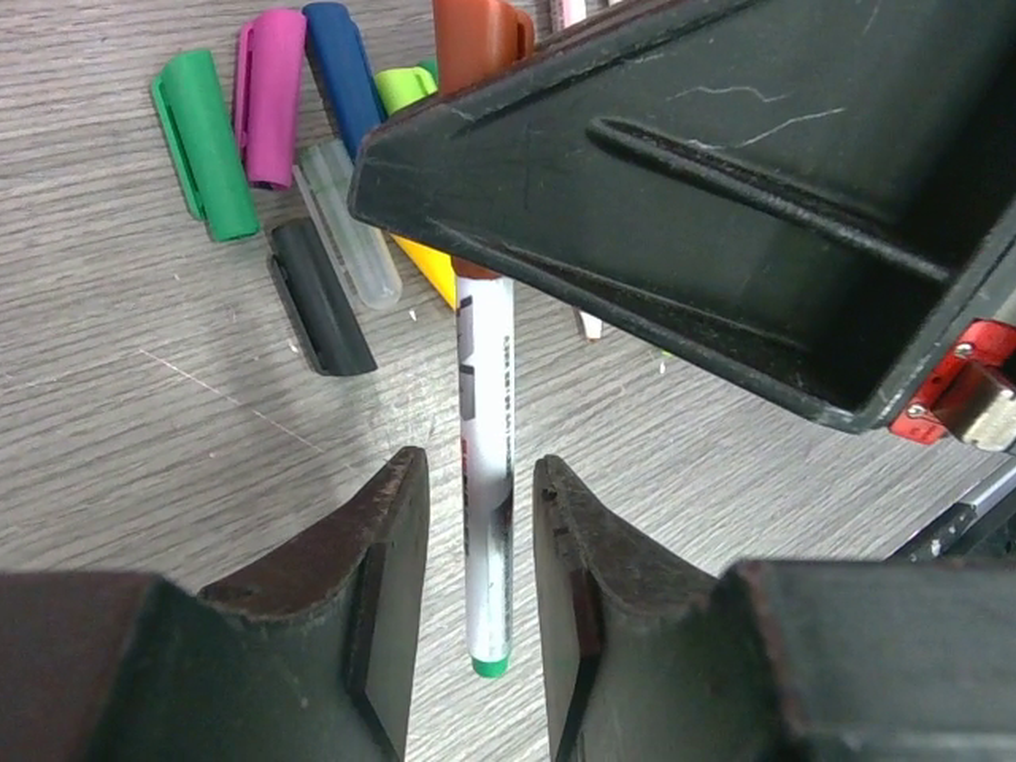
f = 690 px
In camera coordinates, the purple cap @ x=272, y=46 has a depth of 16 cm.
The actual length of the green cap @ x=188, y=94 is close to 4 cm.
When the green cap @ x=188, y=94 and the white marker @ x=481, y=294 are compared by distance to the camera, the closer is the white marker.
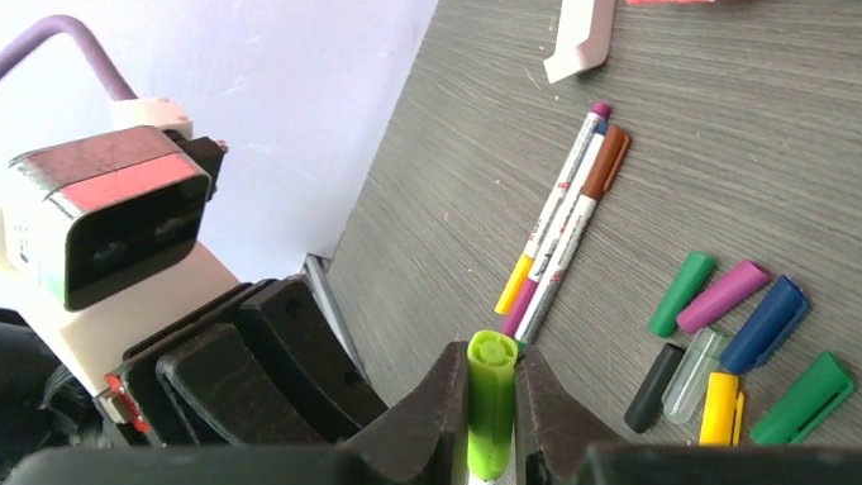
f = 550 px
In camera coordinates, the blue cap @ x=782, y=309 has a depth of 20 cm.
The actual length of the blue cap @ x=782, y=309 is close to 4 cm.
When the yellow cap @ x=522, y=269 and the lime-green cap @ x=491, y=347 are compared by distance to the camera, the closer is the lime-green cap.
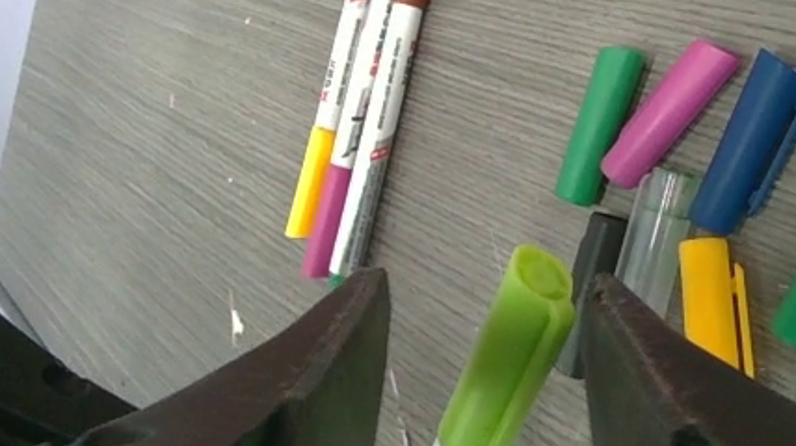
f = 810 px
In camera coordinates, the lime-green cap @ x=525, y=329 has a depth of 13 cm.
When the blue cap @ x=770, y=116 and the yellow cap @ x=322, y=140 are compared by distance to the camera, the closer is the blue cap.
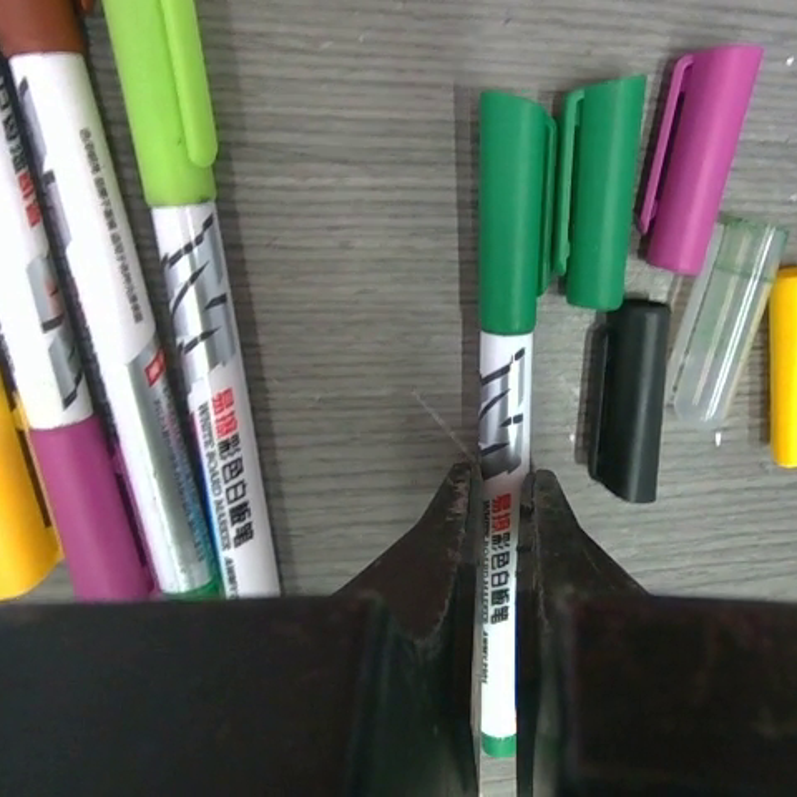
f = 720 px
In camera coordinates, the black cap @ x=623, y=457 has a depth of 15 cm.
